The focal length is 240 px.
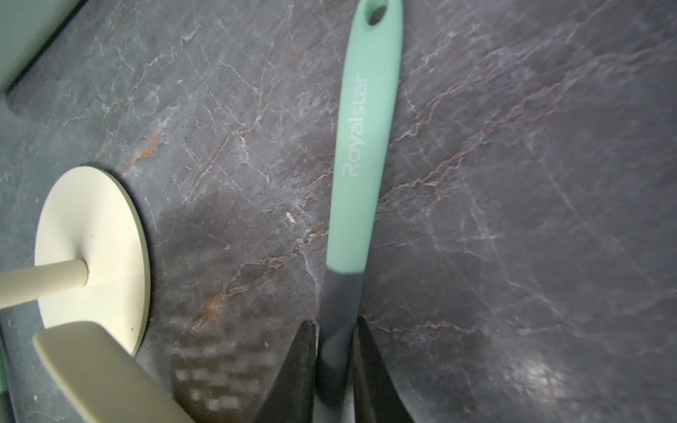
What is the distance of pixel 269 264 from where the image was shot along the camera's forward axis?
0.116m

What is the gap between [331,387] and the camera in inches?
3.36

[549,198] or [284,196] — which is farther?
[284,196]

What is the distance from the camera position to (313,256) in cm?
10.7

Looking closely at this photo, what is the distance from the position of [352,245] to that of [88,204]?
0.647 feet

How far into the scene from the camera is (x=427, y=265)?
90 mm

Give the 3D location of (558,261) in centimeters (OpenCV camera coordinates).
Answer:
(7.3, 1.7, 7.6)

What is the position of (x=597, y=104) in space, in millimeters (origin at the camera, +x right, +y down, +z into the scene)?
(81, -29, 73)

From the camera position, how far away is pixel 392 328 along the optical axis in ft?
0.311

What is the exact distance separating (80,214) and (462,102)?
0.248 meters

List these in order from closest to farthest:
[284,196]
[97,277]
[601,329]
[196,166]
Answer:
[601,329]
[284,196]
[196,166]
[97,277]

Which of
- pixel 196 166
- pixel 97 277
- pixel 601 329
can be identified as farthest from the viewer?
pixel 97 277

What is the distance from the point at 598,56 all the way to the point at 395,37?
6.3cm

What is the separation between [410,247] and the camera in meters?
0.092

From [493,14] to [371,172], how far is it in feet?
0.218

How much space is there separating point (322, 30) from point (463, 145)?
0.077 metres

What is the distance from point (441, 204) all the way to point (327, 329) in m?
0.061

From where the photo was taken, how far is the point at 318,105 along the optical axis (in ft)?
0.351

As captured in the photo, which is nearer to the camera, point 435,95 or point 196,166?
point 435,95

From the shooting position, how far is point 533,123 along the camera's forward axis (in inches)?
3.09

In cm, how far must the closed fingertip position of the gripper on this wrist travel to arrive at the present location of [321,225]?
4.4

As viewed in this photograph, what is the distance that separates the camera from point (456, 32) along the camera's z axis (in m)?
0.087

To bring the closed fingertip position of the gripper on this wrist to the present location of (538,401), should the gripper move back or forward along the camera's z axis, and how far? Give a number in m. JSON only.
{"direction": "back", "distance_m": 0.017}

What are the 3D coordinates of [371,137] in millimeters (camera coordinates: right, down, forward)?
(13, -22, 85)

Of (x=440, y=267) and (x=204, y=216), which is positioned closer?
(x=440, y=267)

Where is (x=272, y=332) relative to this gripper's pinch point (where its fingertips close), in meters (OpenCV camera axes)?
(-0.030, 0.007, 0.020)

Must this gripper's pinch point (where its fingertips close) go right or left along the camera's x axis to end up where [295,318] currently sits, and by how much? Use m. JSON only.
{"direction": "left", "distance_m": 0.018}
